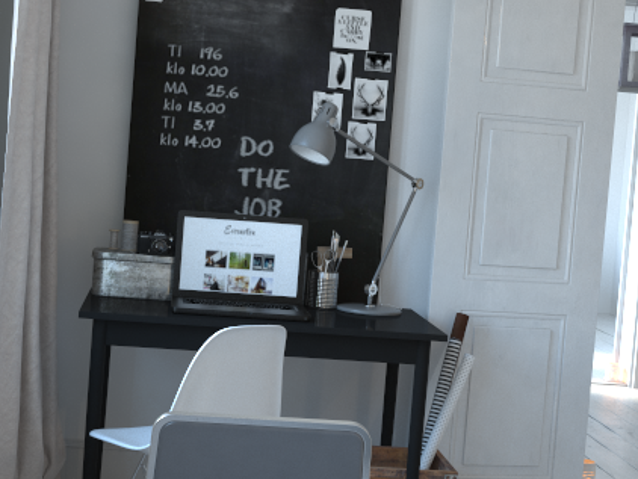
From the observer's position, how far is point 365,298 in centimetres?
495

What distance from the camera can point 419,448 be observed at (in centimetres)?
432

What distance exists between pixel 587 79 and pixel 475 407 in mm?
1273

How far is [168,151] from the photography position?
15.8ft

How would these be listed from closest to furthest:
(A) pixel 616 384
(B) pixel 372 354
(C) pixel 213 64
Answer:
(B) pixel 372 354 → (C) pixel 213 64 → (A) pixel 616 384

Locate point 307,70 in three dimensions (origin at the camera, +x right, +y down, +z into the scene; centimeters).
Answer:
(-4, -62, 486)

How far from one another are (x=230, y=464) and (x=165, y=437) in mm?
137

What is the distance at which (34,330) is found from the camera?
4.18 m

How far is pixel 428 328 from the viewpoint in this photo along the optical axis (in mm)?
4378

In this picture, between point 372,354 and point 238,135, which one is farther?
point 238,135

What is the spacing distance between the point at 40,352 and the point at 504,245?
5.61 ft

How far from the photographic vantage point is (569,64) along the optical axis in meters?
4.92

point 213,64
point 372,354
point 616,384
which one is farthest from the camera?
point 616,384

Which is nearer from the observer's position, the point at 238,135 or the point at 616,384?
the point at 238,135

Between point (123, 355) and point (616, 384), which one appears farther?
point (616, 384)

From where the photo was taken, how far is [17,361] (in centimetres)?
411

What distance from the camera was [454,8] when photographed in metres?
4.78

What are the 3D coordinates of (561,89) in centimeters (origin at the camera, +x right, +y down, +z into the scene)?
(89, -55, 492)

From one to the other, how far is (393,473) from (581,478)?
99 cm

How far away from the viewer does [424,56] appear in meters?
4.96

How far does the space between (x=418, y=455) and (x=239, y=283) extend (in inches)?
33.0

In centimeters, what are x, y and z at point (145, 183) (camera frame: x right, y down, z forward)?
(-63, -20, 483)

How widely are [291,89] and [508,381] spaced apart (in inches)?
52.6
